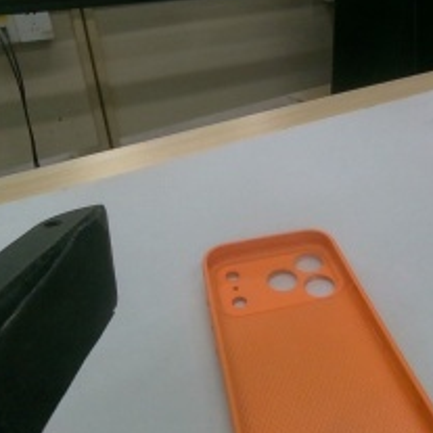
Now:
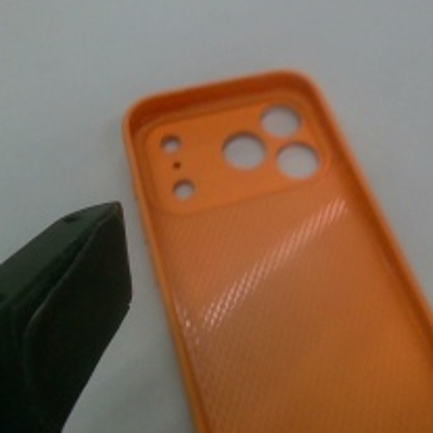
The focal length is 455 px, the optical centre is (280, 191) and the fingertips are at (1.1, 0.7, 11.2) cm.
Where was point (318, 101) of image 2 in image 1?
[334, 248]
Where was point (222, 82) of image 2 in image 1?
[268, 238]
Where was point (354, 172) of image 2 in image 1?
[359, 290]
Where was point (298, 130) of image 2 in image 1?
[320, 268]
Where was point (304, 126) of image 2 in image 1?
[324, 265]
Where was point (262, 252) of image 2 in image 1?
[291, 340]
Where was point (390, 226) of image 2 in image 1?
[387, 325]
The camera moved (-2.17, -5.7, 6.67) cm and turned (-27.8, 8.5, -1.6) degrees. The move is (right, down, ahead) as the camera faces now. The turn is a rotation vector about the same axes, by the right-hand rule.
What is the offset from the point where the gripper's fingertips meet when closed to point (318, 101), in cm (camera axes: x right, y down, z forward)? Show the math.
Match in image 1: (334, 248)
Lens distortion: small
Corrected for the turn = (334, 248) rotated by (27.8, -8.5, 1.6) degrees = (268, 20)
Disparity in y = 20 - 101 = -81 px
Pixels from centre = 20 - 191 = -171 px
Depth = (focal length * move down - pixels from centre * move ahead) / disparity = (455 * (-5.7) - (-171) * 6.67) / (-81) = (-2593.5 - (-1140.57)) / (-81) = -1452.93 / (-81) = 17.9 cm
Right of the camera = (x - centre x) * depth / focal length = (318 - 280) * 17.9 / 455 = 1.5 cm
Down from the camera = (y - centre y) * depth / focal length = (101 - 191) * 17.9 / 455 = -3.5 cm
From the fingertips = (right, down, depth) - fingertips = (1.5, -3.5, 17.9) - (1.1, 0.7, 11.2) = (0.4, -4.2, 6.7) cm
Between the fingers? no
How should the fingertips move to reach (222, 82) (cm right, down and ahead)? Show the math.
Match in image 1: (268, 238)
Lens distortion: small
Corrected for the turn = (268, 238) rotated by (27.8, -8.5, 1.6) degrees = (197, 5)
Disparity in y = 5 - 82 = -77 px
Pixels from centre = 5 - 191 = -186 px
Depth = (focal length * move down - pixels from centre * move ahead) / disparity = (455 * (-5.7) - (-186) * 6.67) / (-77) = (-2593.5 - (-1240.62)) / (-77) = -1352.88 / (-77) = 17.6 cm
Right of the camera = (x - centre x) * depth / focal length = (222 - 280) * 17.6 / 455 = -2.2 cm
Down from the camera = (y - centre y) * depth / focal length = (82 - 191) * 17.6 / 455 = -4.2 cm
From the fingertips = (right, down, depth) - fingertips = (-2.2, -4.2, 17.6) - (1.1, 0.7, 11.2) = (-3.3, -4.9, 6.4) cm
Between the fingers? no
